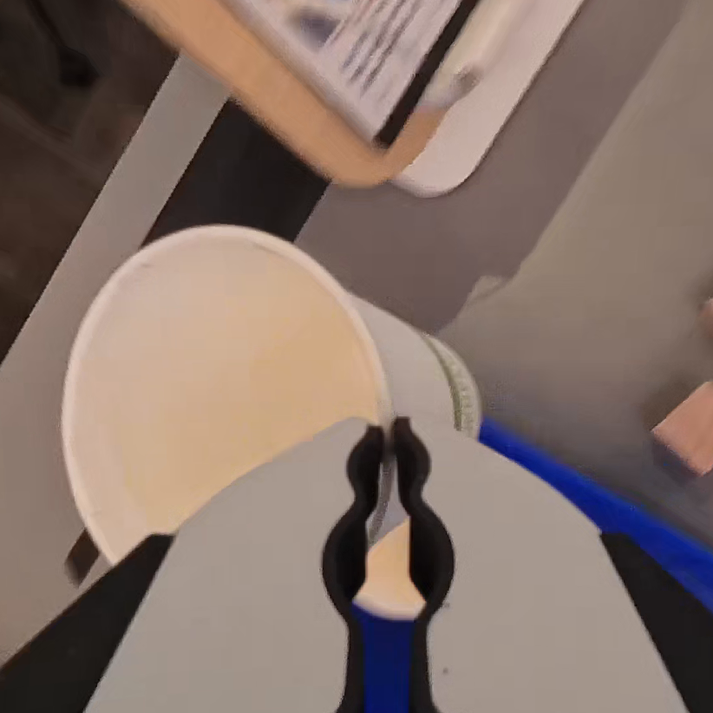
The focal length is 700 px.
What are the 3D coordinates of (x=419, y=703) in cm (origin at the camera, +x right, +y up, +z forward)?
(0.7, -3.6, 6.6)

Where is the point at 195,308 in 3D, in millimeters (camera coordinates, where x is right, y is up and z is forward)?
(-37, 9, 170)

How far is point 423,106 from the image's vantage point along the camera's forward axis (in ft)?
1.303

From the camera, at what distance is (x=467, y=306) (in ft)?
1.634

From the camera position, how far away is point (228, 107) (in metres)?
0.604

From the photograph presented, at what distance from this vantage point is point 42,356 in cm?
61.7

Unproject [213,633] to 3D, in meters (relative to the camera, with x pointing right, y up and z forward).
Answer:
(-0.016, -0.032, 0.077)

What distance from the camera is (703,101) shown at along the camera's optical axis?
47.3 cm

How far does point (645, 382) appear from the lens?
0.445 meters

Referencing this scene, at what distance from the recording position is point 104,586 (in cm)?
8.4

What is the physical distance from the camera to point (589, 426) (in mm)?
451

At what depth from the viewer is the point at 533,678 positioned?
6.9cm
